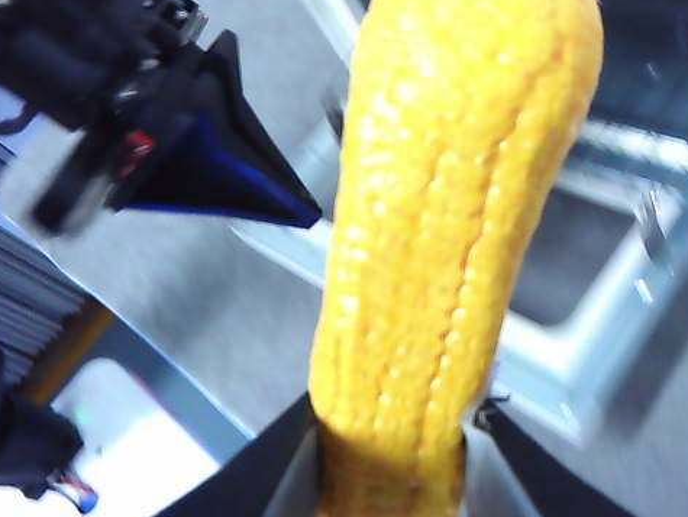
- further back: the corn at [451, 228] or the point at [255, 380]: point at [255, 380]
- deeper object, the point at [664, 323] vs the point at [78, 193]: point at [664, 323]
- the point at [651, 401] distance from lens (centimetres): 35.0
- the point at [286, 462] camera distance (centimetres): 9.7
- further back: the point at [290, 5] or the point at [548, 287]: point at [290, 5]
